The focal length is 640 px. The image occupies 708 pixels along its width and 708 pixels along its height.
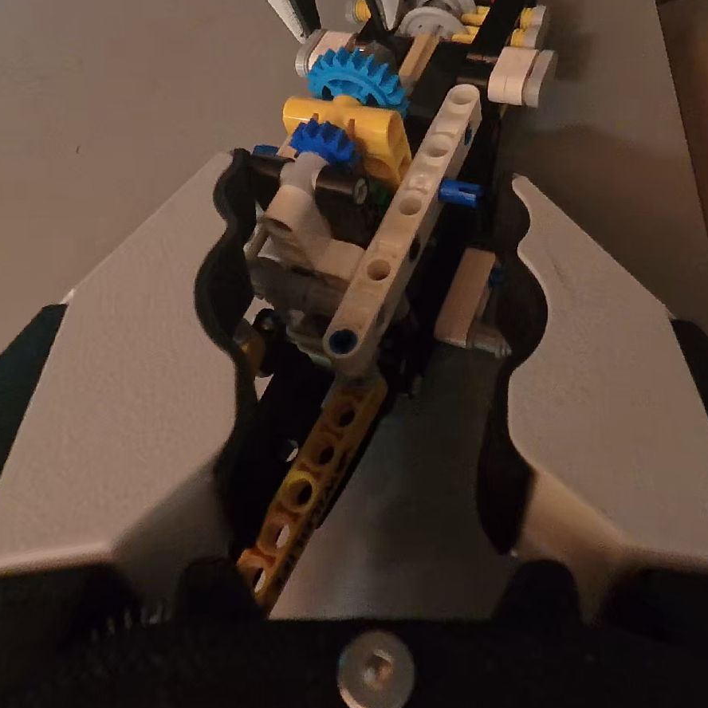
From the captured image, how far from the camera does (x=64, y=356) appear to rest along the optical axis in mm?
88

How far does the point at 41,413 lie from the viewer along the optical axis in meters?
0.081

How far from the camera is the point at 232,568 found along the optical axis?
66 mm

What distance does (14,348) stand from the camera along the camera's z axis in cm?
8.9

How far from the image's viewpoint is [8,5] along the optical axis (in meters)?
0.259

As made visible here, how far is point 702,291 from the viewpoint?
14.5 cm

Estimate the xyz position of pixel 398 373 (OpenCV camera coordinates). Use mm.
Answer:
(10, 2, 140)

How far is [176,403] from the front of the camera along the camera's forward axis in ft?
0.267

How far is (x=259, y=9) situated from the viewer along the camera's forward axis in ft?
0.692

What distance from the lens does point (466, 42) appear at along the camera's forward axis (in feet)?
0.473
